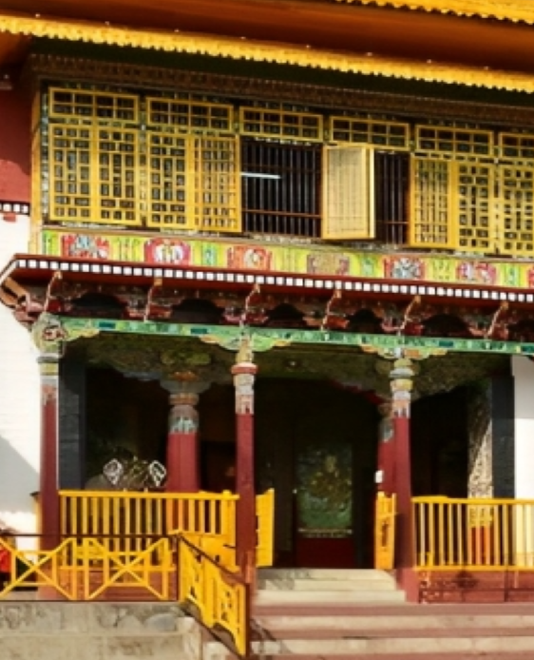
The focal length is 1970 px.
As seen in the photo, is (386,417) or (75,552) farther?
(386,417)

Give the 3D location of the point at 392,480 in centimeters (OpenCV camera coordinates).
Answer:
(144, 172, 2256)

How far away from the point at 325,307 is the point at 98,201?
281 centimetres

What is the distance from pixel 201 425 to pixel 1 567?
4.68 m

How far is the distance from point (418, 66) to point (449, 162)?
1.39m

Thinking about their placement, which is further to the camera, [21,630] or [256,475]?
[256,475]

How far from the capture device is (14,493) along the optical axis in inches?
857

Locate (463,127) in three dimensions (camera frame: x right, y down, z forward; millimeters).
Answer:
(2324, -2391, 23273)

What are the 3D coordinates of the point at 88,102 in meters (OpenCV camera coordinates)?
(-1.96, -2.51, 21.69)

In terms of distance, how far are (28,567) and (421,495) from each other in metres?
6.72

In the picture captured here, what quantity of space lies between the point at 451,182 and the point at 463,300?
157cm

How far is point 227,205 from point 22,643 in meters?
6.52

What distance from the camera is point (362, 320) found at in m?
22.5

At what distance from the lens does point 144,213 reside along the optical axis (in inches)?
853

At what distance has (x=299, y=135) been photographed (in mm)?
22593

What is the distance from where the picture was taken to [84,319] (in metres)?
21.4

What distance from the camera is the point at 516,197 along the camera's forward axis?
23.3 m

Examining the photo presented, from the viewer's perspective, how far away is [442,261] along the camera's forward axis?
2281cm

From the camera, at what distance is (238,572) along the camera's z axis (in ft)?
64.7

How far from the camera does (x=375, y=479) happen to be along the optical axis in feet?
80.8
